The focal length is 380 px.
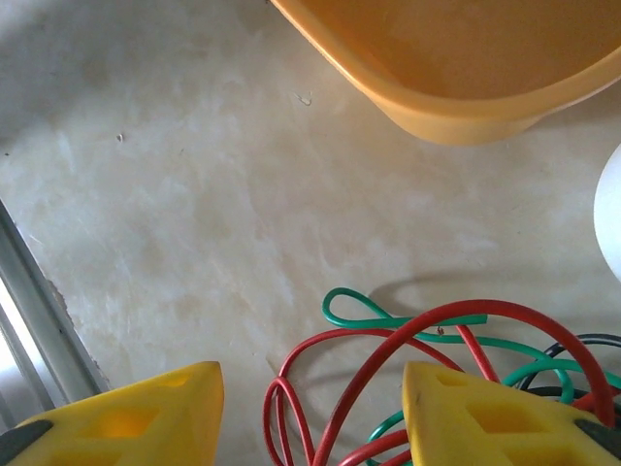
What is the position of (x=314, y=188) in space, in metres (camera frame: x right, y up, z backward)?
(0.002, 0.022, -0.174)

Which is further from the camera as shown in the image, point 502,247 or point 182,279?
point 182,279

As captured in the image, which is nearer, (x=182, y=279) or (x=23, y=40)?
(x=182, y=279)

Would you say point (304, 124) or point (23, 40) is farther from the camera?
point (23, 40)

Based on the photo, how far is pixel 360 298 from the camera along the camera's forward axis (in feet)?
0.535

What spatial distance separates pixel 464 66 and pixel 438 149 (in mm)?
35

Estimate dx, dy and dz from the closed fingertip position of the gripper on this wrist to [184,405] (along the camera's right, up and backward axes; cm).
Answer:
(-2.3, 0.5, 2.4)

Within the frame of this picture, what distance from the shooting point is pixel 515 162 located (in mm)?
151

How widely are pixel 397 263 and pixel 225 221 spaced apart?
0.275ft

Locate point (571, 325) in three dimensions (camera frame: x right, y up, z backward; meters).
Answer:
(0.098, -0.033, -0.142)

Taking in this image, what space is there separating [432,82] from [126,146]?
0.521 feet

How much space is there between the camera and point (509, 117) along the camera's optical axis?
9.3cm

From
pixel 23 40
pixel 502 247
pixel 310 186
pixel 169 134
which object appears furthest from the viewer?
pixel 23 40

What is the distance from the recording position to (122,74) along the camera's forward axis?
21.0cm

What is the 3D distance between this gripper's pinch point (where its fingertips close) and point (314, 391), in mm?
82

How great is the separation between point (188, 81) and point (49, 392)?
0.187 metres

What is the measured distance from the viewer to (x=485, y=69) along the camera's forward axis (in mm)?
153

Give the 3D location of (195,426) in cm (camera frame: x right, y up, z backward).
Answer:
(-2.2, -3.7, -7.3)

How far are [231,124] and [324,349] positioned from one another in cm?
11.6

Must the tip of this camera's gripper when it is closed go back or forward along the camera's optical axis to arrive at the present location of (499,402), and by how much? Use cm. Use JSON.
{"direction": "back", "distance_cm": 2.2}

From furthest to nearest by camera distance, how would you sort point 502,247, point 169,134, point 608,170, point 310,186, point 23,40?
point 23,40 > point 169,134 > point 310,186 > point 502,247 > point 608,170

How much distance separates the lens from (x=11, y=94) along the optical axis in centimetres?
23.4

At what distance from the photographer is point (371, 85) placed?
0.332 ft

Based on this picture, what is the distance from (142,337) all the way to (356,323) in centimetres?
11.3

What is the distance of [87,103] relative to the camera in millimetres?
216

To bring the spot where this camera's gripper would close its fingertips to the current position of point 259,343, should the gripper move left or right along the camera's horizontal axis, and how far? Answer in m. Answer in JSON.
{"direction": "left", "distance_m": 0.024}

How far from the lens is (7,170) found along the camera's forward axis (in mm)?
230
